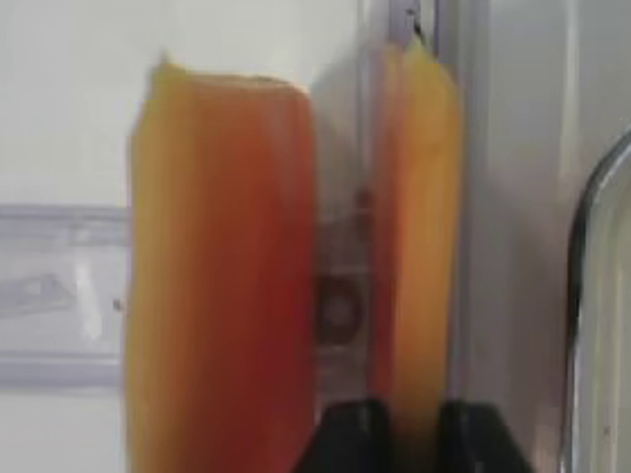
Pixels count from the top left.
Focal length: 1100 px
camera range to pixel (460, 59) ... 19.4 cm
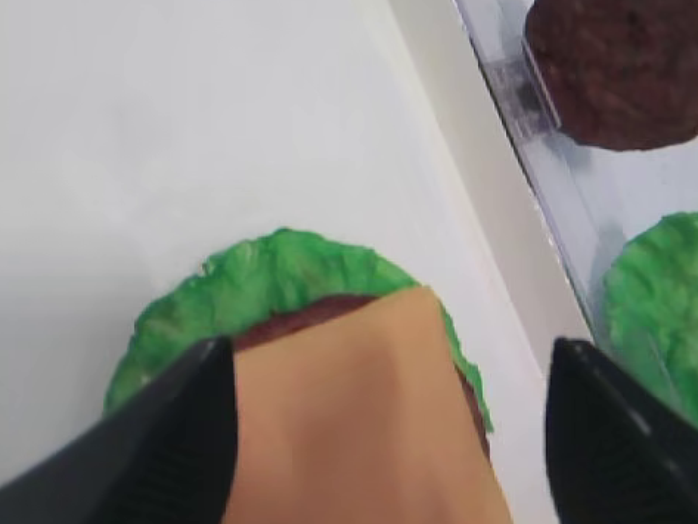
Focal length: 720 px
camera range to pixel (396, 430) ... 18.8 cm
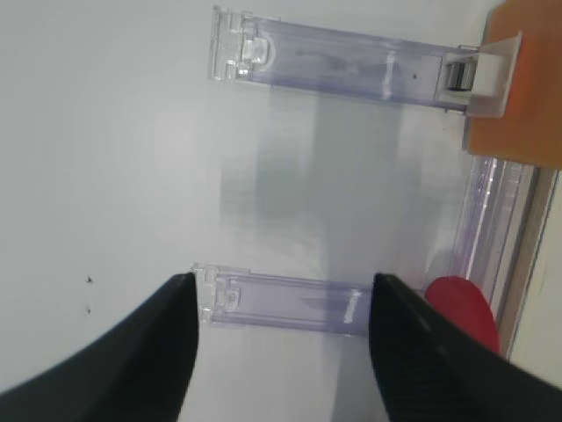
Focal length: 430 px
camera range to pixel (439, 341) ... 8.2 cm
